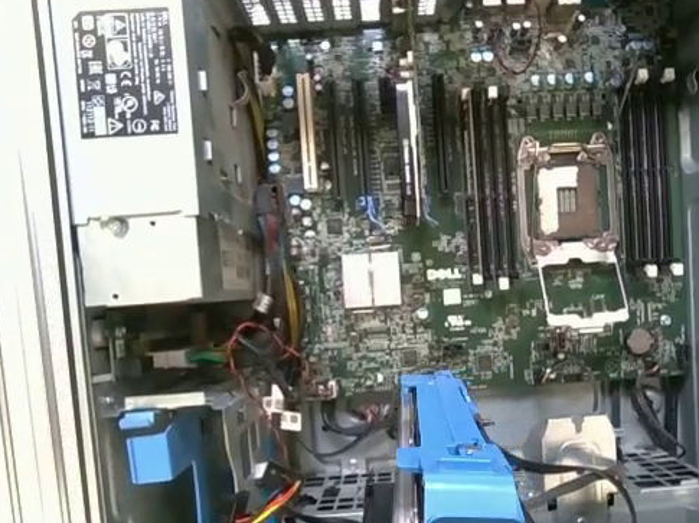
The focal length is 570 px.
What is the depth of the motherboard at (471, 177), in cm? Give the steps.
Physical size ≈ 29.4 cm
Edges: (462, 9), (484, 387)
Size in the image = √((484 − 462)² + (387 − 9)²) = 379 px
Distance = focal length × physical size ÷ size in the image = 570 × 29.4 ÷ 379 = 44.2 cm
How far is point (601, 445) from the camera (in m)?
0.374
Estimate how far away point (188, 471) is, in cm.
40.6
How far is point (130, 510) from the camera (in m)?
0.341
